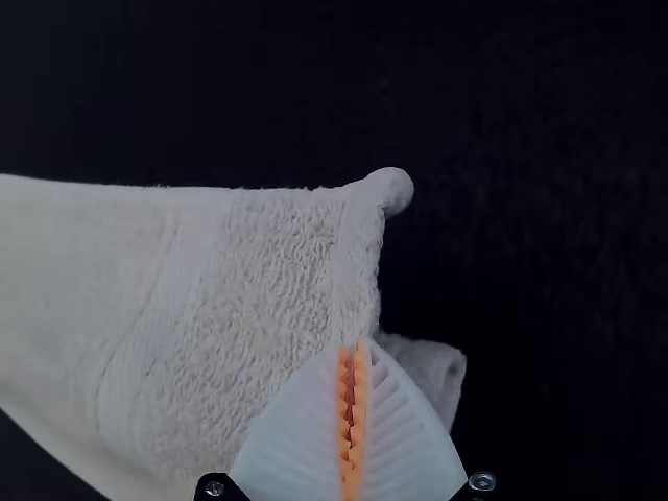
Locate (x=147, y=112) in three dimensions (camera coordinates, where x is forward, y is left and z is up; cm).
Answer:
(26.1, 9.5, 7.3)

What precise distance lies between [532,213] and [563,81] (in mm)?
51

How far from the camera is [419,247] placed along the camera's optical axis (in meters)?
0.18

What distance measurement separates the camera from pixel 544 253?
0.548 ft

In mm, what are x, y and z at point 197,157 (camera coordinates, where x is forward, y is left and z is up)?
(237, 61, 44)

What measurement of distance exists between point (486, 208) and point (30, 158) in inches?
10.78

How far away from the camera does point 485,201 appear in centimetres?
18.0

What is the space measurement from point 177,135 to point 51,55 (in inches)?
7.09

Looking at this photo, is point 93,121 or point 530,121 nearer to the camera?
point 530,121

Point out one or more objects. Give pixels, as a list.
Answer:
- towel (251, 302)

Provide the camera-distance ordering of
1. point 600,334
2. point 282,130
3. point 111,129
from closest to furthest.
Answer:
point 600,334
point 282,130
point 111,129

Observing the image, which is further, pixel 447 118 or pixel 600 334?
pixel 447 118

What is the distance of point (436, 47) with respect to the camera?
20.3 cm

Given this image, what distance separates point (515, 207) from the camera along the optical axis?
6.89 inches

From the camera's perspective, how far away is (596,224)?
0.531ft

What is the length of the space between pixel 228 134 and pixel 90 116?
109mm

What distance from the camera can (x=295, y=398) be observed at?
0.11 metres

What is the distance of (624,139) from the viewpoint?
0.16 metres
